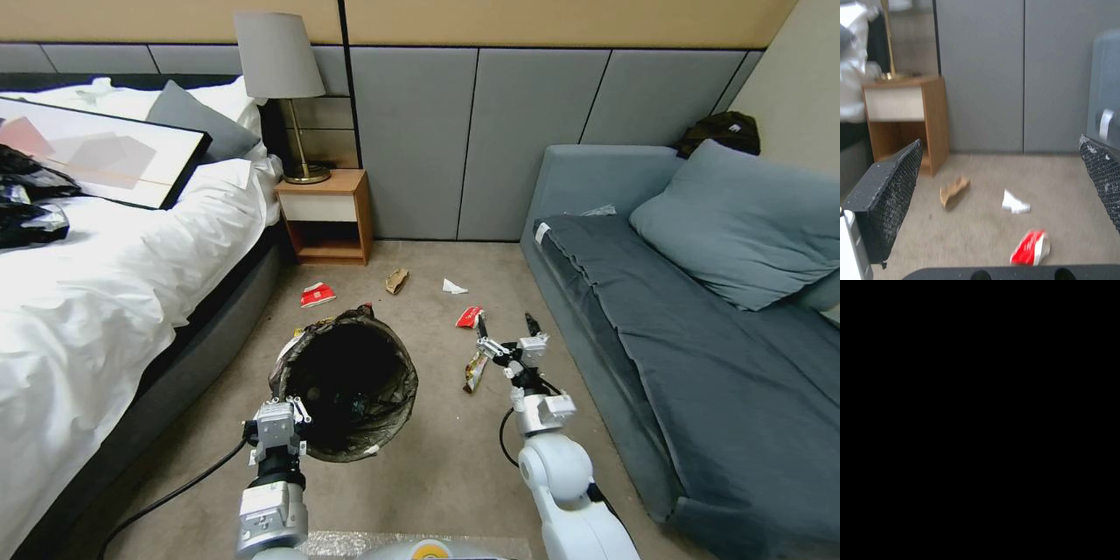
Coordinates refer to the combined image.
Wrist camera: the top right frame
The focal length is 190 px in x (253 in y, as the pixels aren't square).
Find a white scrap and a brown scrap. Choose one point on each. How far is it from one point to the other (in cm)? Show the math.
White scrap: at (1015, 202), depth ≈ 91.2 cm
Brown scrap: at (953, 190), depth ≈ 100.2 cm
Offset in the image plane ≈ 31.4 cm
Depth offset = 100.2 − 91.2 = 9.0 cm
Distance = √(offset in the image plane² + depth offset²) = √(31.4² + 9.0²) = 32.7 cm
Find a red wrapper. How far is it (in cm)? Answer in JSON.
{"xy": [1030, 247], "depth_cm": 65.5}
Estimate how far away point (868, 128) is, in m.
1.223
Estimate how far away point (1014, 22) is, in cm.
107.0
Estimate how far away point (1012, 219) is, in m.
0.843
